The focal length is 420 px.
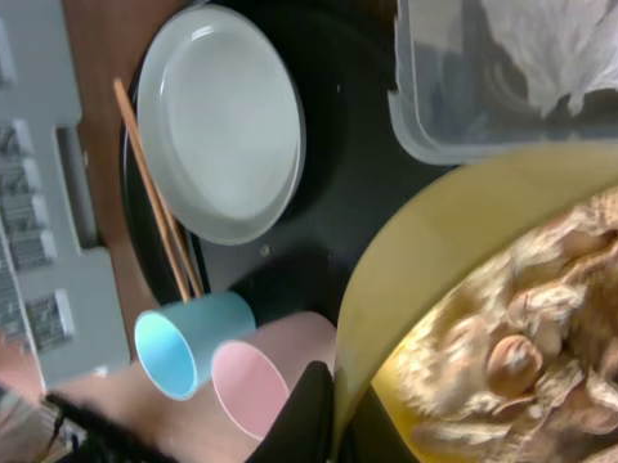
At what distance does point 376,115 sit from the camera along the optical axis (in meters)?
0.280

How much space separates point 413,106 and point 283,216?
0.651 ft

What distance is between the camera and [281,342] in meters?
0.298

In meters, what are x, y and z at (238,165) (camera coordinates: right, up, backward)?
(-0.060, 0.057, -0.365)

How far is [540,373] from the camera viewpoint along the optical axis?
0.105 metres

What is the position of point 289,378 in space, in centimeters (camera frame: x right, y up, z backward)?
(-1.3, -9.6, -27.3)

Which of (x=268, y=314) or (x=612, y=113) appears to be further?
(x=268, y=314)

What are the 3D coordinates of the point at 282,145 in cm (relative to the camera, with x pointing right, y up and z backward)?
(-2.0, 6.8, -33.2)

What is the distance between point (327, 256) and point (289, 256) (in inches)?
1.58

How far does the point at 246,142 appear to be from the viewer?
13.91 inches

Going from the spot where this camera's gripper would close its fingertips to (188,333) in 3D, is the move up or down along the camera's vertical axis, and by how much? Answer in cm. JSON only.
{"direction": "down", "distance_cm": 4.6}

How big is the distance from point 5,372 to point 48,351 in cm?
54.4

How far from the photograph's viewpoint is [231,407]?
0.311m

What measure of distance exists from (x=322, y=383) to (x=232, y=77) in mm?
313

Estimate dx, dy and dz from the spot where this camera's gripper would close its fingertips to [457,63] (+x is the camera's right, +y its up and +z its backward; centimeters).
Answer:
(7.0, 12.0, -11.3)

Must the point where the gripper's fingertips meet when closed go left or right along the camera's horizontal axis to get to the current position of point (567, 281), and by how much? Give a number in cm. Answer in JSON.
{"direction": "right", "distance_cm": 6.0}

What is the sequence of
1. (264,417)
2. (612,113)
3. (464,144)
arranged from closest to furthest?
(464,144) < (612,113) < (264,417)

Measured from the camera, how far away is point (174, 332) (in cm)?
37.1

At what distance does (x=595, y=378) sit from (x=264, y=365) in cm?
23.9

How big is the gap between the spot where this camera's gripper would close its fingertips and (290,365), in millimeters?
196

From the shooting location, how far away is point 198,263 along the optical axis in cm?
43.4

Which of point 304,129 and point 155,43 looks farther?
point 155,43

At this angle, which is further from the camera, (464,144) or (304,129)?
(304,129)

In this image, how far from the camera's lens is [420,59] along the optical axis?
0.170m

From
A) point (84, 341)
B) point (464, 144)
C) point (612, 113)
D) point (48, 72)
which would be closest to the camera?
point (464, 144)

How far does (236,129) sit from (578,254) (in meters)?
0.302

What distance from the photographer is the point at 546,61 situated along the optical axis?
0.673 feet
